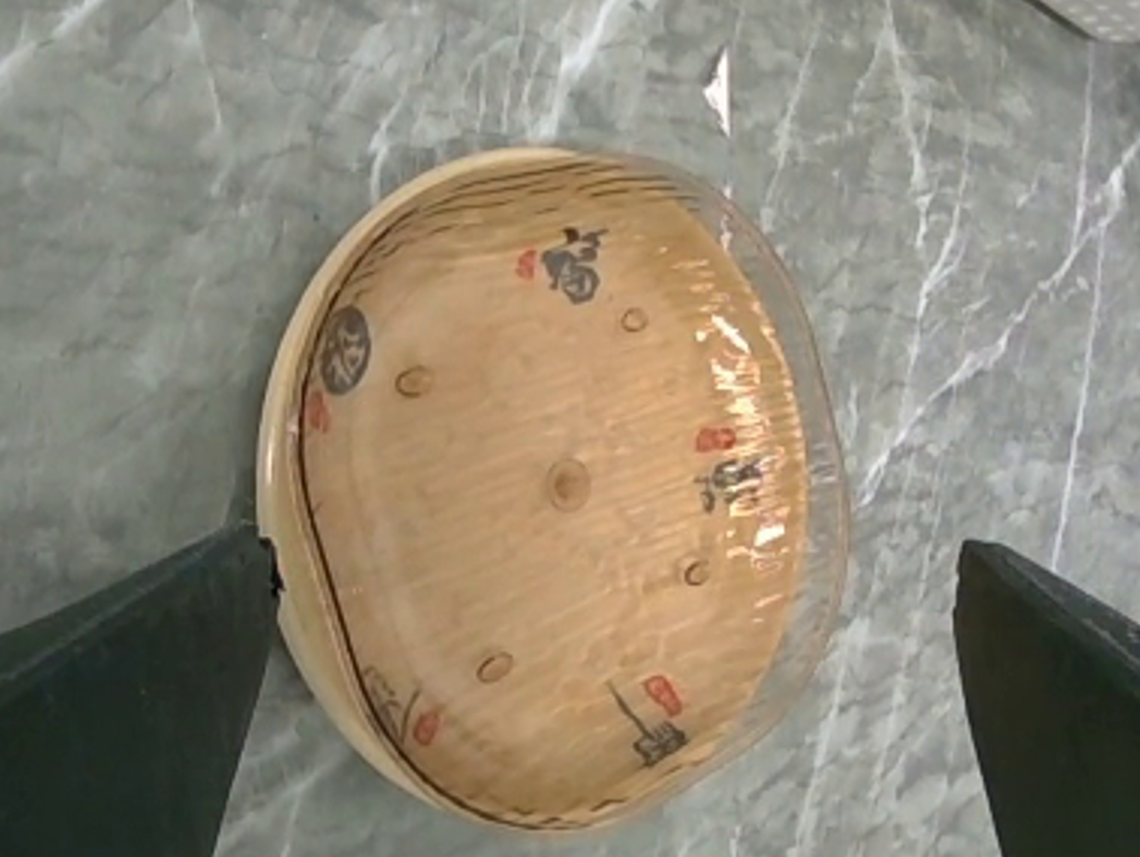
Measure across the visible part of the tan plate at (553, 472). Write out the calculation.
Actual size ≈ 14.8 cm
Edges: (482, 158), (618, 817)
Size in the image = √((618 - 482)² + (817 - 158)²) = 673 px
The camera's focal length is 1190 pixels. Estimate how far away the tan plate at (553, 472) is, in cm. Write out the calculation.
Distance = focal length × actual size / size in the image = 1190 × 14.8 / 673 = 26.2 cm
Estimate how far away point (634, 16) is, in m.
0.31
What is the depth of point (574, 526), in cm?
28.4
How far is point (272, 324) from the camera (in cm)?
24.1
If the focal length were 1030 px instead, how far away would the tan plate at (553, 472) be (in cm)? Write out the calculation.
Distance = focal length × actual size / size in the image = 1030 × 14.8 / 673 = 22.7 cm
